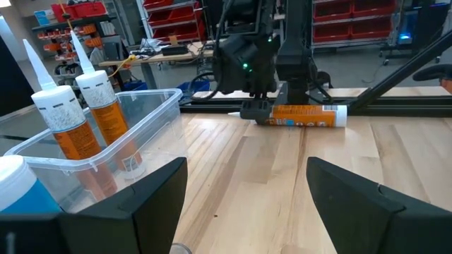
Which vertical rule-of-thirds line is the orange sealant tube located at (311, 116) nearer to: right or left? Format: JSON
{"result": "right"}
Which sideways direction, right or left, would bring the gripper nearer to the orange sealant tube as the camera sees it? Format: JSON
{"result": "right"}
